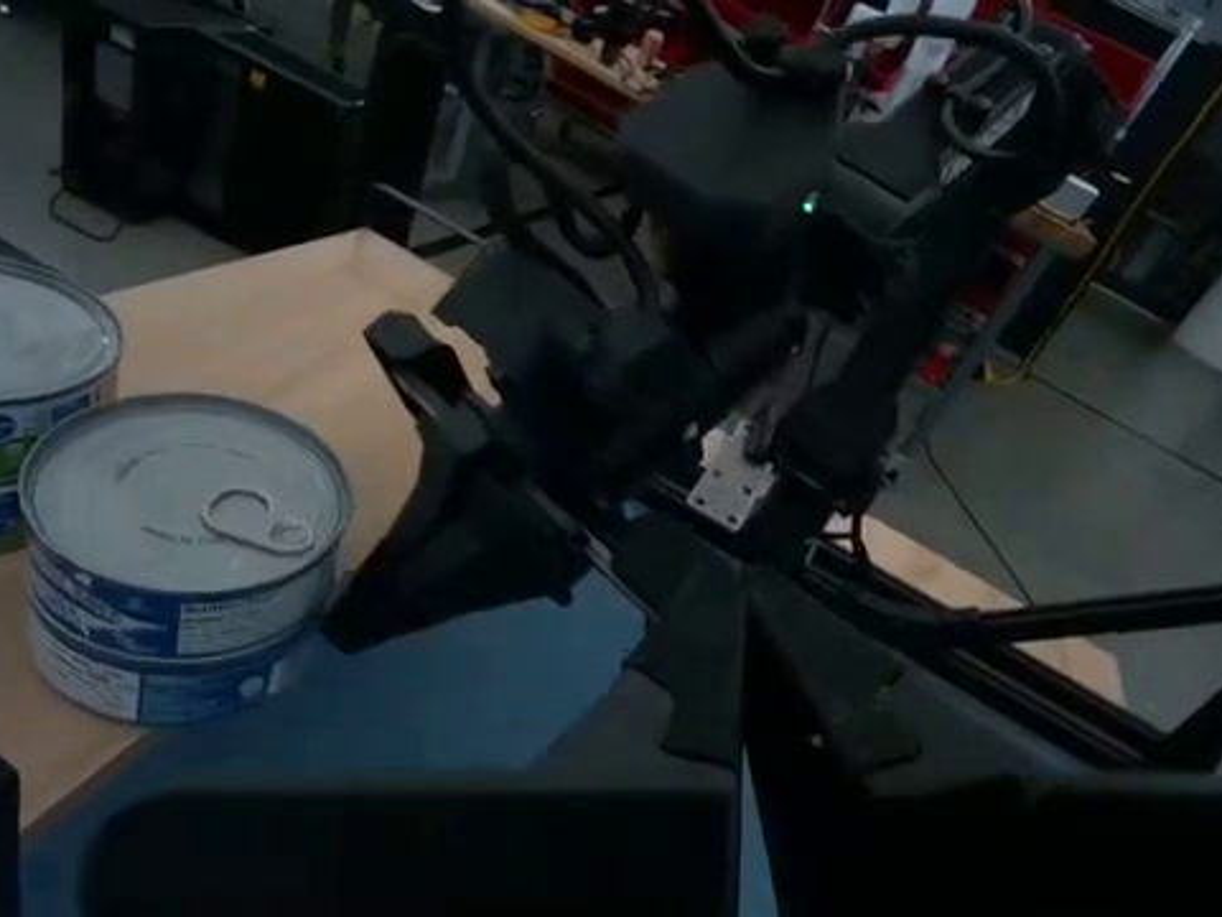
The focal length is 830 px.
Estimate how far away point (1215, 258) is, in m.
4.730
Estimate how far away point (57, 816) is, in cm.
22.4
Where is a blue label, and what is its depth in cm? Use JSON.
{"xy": [164, 640], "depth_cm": 22.6}
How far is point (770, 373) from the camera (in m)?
0.315
